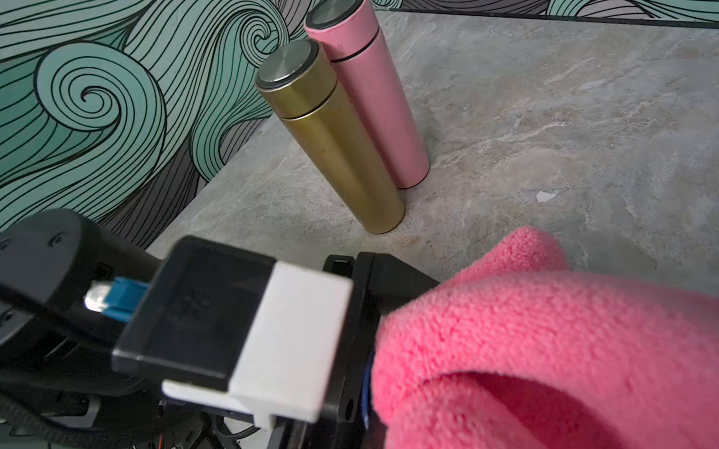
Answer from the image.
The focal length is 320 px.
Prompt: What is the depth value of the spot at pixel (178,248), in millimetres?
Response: 88 millimeters

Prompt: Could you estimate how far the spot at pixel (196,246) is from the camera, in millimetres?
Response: 88 millimeters

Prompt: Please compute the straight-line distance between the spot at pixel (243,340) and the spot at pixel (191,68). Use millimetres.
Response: 693 millimeters

